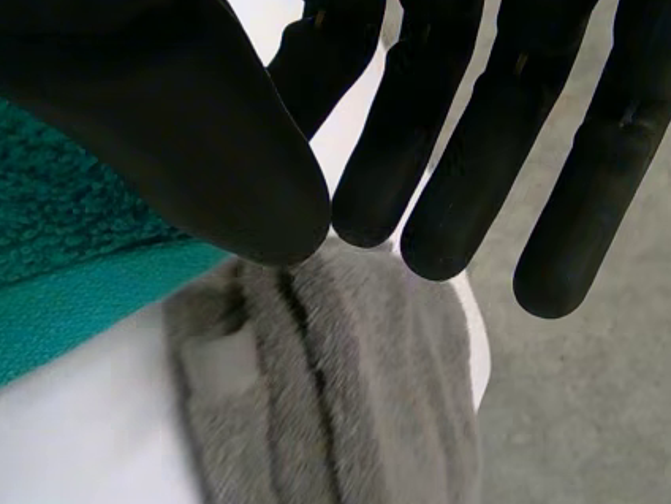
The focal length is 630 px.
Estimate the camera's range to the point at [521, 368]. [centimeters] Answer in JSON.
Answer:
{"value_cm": 65.0}
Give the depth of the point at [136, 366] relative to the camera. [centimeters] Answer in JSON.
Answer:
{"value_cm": 23.3}
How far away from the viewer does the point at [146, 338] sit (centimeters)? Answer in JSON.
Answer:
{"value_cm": 24.1}
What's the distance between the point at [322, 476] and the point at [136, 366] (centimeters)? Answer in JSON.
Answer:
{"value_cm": 8.0}
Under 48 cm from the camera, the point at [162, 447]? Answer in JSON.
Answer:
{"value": true}
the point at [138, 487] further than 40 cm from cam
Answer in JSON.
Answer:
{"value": false}
